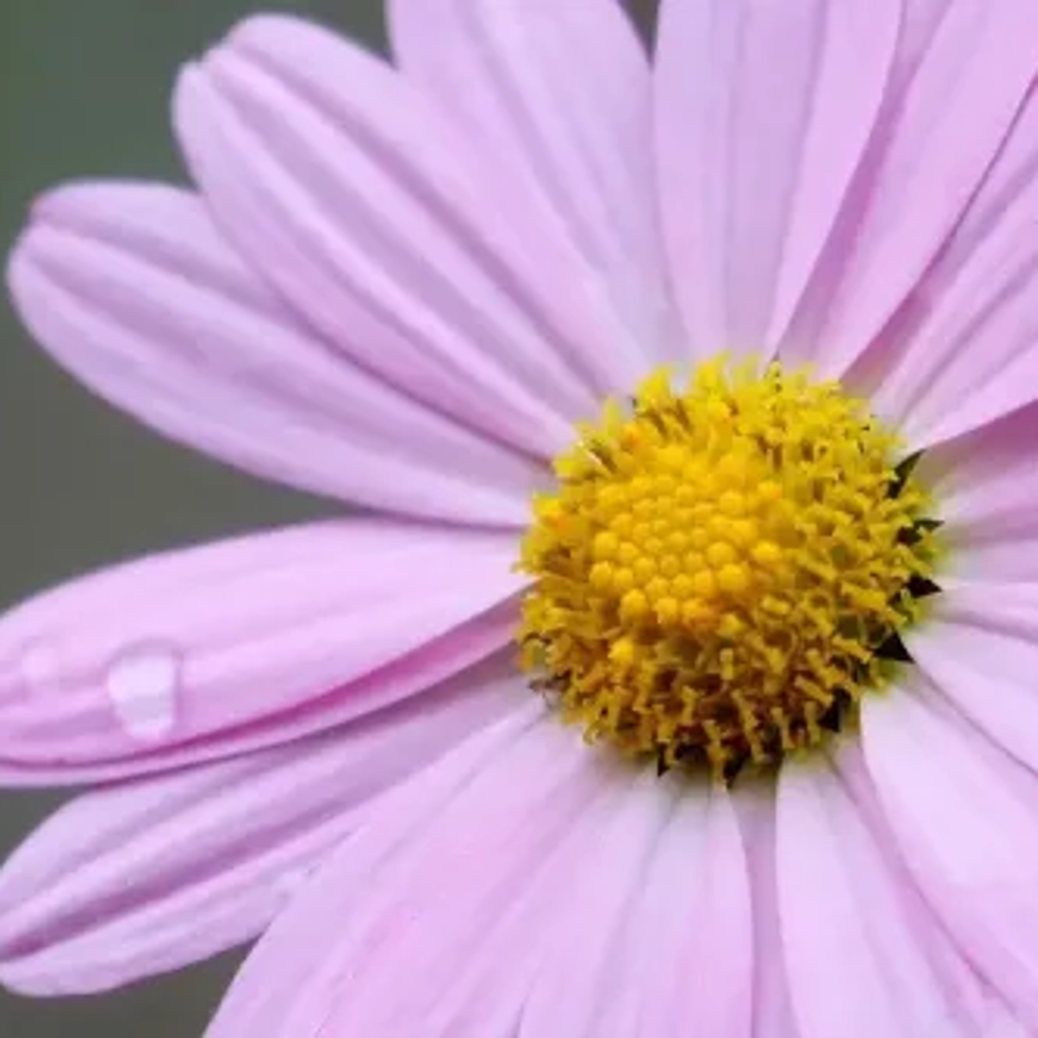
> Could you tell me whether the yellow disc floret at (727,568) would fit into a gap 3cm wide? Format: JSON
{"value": true}
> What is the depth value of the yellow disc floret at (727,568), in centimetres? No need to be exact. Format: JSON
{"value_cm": 9}
